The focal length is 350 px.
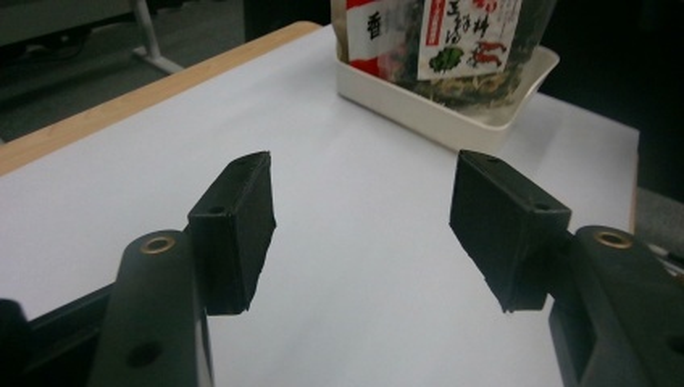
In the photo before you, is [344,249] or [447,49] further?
[447,49]

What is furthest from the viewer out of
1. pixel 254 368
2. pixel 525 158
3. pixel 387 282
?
pixel 525 158

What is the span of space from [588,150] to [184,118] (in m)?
0.49

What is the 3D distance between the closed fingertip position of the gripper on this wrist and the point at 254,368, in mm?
179

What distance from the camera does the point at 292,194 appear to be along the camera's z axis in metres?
0.34

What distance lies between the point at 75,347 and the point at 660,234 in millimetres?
1725

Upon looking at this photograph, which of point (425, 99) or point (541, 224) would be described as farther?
point (425, 99)

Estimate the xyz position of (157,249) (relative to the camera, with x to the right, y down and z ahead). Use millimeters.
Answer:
(-39, 12, 73)

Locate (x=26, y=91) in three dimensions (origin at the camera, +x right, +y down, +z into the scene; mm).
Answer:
(-1352, -442, 1491)

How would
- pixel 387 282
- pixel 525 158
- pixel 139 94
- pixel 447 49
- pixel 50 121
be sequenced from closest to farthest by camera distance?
pixel 387 282
pixel 447 49
pixel 525 158
pixel 139 94
pixel 50 121

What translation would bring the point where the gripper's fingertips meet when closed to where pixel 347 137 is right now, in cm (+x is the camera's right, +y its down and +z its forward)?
(0.2, -6.0, 29.7)

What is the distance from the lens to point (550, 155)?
42.1cm

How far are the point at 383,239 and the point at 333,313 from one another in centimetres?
8.3

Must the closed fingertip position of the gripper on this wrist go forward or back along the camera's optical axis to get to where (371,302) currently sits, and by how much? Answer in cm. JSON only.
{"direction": "forward", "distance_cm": 15.9}

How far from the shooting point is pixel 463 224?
10.2 centimetres

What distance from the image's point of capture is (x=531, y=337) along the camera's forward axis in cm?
26.0

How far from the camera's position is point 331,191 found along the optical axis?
1.130ft

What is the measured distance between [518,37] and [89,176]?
449 mm

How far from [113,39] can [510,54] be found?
218.1 centimetres

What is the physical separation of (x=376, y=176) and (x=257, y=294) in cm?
17.1

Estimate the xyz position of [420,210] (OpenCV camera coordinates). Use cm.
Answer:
(7.6, 1.6, 33.8)

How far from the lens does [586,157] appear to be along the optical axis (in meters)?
0.43

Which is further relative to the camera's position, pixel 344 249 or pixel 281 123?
pixel 281 123

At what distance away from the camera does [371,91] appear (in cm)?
41.9

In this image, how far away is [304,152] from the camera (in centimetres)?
38.0

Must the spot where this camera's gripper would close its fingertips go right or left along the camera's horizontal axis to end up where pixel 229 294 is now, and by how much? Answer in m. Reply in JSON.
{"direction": "left", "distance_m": 0.031}

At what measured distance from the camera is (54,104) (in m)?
1.45
